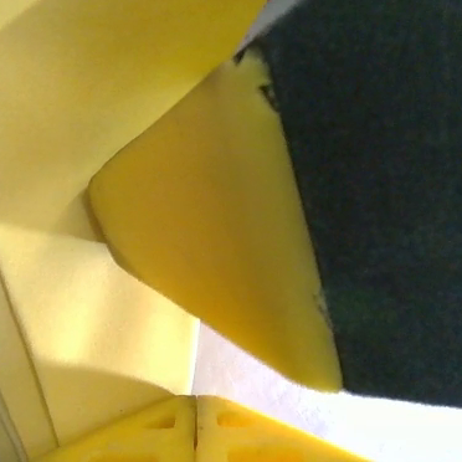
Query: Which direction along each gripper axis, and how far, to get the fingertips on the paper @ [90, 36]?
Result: 0.6 inches left, then 2.7 inches up, then 0.2 inches forward
